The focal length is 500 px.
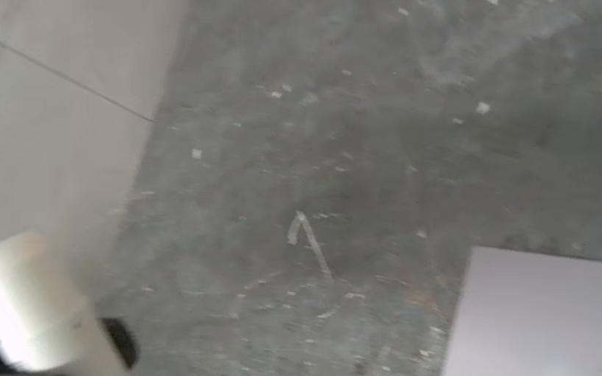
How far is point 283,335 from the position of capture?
361 millimetres

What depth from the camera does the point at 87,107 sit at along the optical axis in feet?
2.302

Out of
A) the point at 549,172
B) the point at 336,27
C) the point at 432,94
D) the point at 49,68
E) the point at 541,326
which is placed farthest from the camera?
the point at 49,68

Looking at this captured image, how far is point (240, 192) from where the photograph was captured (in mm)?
465

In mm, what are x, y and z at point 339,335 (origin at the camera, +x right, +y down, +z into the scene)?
(25, 94, 322)

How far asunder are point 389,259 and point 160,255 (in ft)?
1.023

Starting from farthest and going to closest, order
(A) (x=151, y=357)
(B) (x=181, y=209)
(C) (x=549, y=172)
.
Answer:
1. (B) (x=181, y=209)
2. (A) (x=151, y=357)
3. (C) (x=549, y=172)

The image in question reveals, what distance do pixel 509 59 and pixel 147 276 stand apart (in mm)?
419

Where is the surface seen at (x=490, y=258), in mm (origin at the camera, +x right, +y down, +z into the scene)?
(102, 37, 267)

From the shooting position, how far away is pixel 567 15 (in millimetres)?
286

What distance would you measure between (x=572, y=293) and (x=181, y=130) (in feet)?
1.550

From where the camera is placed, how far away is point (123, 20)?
73.3cm

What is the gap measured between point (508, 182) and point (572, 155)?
0.033m

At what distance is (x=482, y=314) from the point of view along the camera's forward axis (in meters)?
0.258

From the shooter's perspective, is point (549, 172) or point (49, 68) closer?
point (549, 172)

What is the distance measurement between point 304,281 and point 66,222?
460mm

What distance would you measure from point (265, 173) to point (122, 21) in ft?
1.358

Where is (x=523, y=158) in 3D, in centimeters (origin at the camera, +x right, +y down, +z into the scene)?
(12.1, -1.3, 27.4)

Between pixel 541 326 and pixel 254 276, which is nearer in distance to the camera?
pixel 541 326

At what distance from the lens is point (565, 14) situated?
287 mm

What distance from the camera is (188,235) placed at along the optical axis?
20.16 inches

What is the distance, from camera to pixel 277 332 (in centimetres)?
36.8
